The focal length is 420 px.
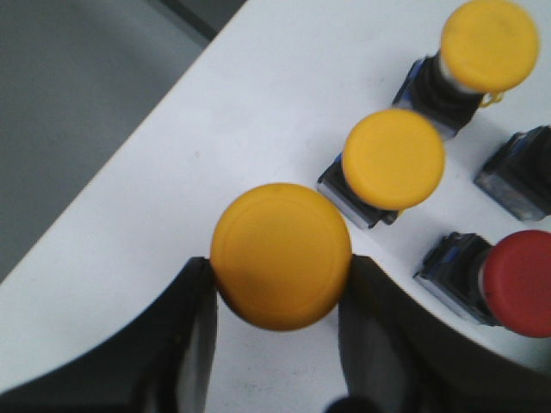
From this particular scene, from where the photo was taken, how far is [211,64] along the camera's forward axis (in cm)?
24.2

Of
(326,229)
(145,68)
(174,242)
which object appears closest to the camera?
(326,229)

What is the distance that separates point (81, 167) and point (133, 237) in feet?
2.884

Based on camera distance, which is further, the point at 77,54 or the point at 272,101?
the point at 77,54

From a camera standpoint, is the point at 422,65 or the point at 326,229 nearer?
the point at 326,229

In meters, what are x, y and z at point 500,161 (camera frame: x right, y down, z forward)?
(0.111, -0.013, 0.210)

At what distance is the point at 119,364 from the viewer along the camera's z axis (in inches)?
2.64

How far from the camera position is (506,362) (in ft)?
0.233

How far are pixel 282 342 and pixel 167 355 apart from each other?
6.18 inches

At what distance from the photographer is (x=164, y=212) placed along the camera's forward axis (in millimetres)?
229

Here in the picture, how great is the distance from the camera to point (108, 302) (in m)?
0.221

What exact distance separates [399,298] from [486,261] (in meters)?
0.076

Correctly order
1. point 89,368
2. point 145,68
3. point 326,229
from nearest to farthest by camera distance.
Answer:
point 89,368, point 326,229, point 145,68

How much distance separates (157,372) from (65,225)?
0.187 metres

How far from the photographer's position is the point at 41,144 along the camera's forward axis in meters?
1.018

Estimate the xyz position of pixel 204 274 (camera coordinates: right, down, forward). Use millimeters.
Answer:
(-19, 22, 110)

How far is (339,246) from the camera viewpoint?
0.118 metres

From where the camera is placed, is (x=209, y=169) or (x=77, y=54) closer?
(x=209, y=169)

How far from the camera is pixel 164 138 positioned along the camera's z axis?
0.235 meters

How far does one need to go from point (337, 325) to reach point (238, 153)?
10.6 centimetres

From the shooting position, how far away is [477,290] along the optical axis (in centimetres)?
16.8

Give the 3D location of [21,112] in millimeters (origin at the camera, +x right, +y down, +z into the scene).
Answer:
(-617, -182, 1030)

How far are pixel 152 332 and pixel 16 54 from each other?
1208mm
